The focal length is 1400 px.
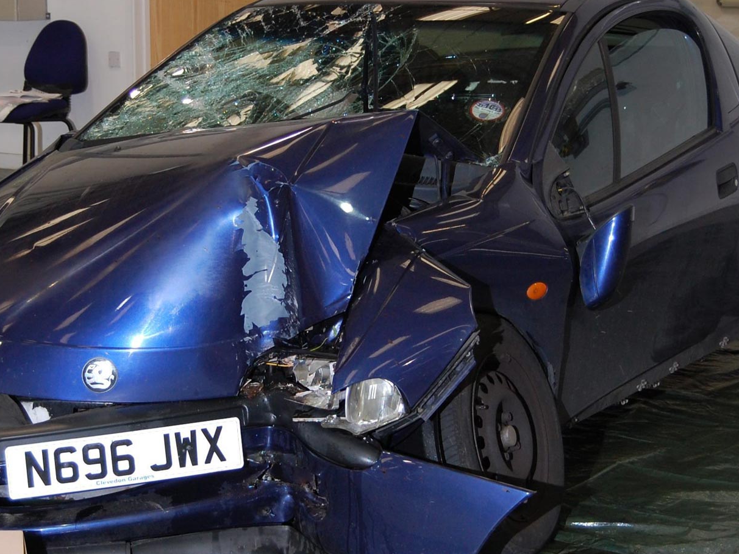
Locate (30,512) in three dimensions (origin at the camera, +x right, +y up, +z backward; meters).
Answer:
(-0.72, -0.50, -2.92)

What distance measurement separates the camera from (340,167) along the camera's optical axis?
3.01m

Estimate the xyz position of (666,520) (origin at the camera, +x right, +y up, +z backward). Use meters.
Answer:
(0.75, -0.62, -3.57)

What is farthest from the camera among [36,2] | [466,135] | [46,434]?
[36,2]

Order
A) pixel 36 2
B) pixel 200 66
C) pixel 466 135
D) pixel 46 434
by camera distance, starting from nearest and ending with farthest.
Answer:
pixel 46 434 < pixel 466 135 < pixel 200 66 < pixel 36 2

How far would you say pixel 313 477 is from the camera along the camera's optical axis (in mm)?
2855

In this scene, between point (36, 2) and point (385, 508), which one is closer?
point (385, 508)

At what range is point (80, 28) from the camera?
9.90m

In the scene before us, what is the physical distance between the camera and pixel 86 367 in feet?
9.23

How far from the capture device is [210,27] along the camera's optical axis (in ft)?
14.0

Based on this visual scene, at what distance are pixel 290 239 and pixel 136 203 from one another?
38cm

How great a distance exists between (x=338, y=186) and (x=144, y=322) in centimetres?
50

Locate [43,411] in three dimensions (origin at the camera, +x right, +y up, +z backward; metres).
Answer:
(-0.69, -0.28, -2.93)

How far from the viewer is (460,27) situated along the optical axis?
3.77 m

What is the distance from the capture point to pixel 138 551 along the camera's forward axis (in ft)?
9.79

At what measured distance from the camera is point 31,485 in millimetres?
2724

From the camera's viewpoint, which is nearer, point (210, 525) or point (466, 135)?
point (210, 525)

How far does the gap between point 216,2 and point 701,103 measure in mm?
5984

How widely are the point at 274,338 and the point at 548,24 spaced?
128 centimetres

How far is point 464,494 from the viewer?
8.64 feet

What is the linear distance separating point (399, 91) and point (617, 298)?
792 millimetres

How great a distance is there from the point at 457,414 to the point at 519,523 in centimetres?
38

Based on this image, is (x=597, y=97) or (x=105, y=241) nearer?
(x=105, y=241)
